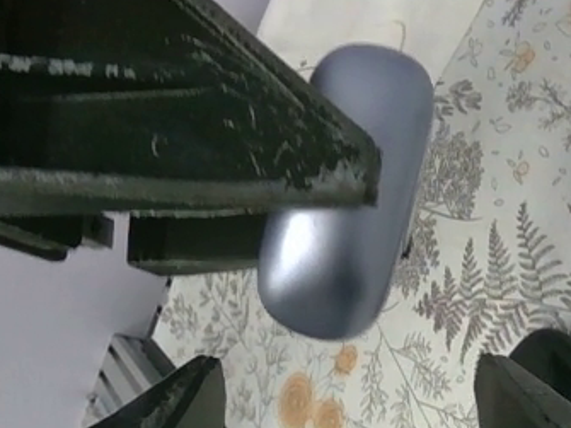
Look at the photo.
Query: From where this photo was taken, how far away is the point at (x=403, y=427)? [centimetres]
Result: 39.3 cm
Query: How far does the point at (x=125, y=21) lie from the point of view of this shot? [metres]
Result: 0.149 m
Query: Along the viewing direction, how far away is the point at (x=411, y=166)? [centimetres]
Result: 14.8 cm
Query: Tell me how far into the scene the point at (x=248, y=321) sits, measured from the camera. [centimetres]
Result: 56.8 cm
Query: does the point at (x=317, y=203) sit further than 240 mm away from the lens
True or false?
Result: false
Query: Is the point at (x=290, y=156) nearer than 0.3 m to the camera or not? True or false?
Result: true
